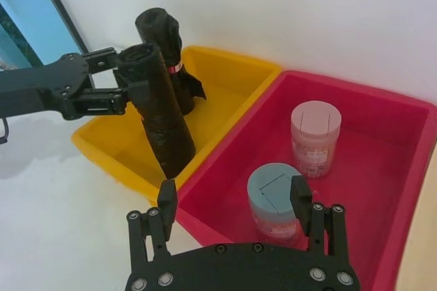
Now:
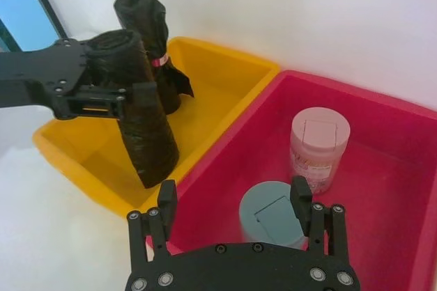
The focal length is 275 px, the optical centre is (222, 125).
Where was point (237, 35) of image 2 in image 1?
[242, 42]
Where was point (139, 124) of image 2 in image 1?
[160, 122]
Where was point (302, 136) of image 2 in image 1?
[299, 126]
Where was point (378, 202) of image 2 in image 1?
[372, 182]
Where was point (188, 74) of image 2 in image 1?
[200, 79]
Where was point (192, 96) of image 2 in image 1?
[204, 98]
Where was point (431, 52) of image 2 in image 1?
[409, 48]
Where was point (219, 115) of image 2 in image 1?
[229, 114]
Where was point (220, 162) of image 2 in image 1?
[231, 152]
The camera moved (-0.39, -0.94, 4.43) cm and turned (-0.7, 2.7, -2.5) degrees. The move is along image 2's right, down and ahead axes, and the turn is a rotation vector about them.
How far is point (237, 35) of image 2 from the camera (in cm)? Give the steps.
Match in image 1: (242, 42)
Lens distortion: small
Corrected for the turn = (242, 42) rotated by (0.7, -2.7, 2.5) degrees = (233, 39)
Parallax in x = 233 - 237 = -4 px, too small to triangulate
Depth by eye ≈ 36.8 cm
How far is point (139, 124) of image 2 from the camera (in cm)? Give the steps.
Match in image 1: (160, 122)
Lens distortion: small
Corrected for the turn = (160, 122) rotated by (0.7, -2.7, 2.5) degrees = (146, 116)
Parallax in y = 116 - 124 = -8 px, too small to triangulate
Depth by eye ≈ 26.2 cm
